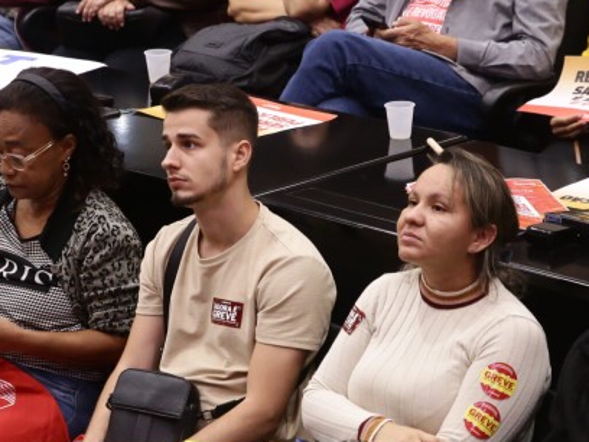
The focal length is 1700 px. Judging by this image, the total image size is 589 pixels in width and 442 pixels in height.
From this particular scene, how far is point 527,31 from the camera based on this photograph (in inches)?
177

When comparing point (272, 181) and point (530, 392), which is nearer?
point (530, 392)

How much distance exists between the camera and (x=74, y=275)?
3.39m

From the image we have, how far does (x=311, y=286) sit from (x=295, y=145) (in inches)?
35.3

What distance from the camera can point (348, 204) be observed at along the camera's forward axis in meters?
3.44

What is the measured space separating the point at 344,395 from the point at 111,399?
461mm

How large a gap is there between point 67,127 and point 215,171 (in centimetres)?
43

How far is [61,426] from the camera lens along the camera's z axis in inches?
131

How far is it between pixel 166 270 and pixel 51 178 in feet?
1.12

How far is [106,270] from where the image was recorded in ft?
11.1

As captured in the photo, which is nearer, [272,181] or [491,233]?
[491,233]

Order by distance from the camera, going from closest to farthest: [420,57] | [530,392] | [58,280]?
[530,392]
[58,280]
[420,57]

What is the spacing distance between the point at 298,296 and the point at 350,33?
1459 mm

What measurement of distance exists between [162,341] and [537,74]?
62.8 inches

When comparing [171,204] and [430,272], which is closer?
[430,272]

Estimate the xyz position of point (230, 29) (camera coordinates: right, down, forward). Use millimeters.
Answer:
(-181, -538, 4791)

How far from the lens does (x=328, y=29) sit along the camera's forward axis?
5.00 m

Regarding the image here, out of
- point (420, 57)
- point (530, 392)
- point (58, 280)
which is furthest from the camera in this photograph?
point (420, 57)

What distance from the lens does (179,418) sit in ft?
10.1

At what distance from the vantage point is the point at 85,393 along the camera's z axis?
3.41 metres

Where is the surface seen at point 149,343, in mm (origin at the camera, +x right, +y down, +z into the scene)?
(-279, 235, 3258)

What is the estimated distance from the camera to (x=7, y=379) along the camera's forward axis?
3.38m

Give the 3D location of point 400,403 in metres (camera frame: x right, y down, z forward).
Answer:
(0.18, 0.31, 2.87)
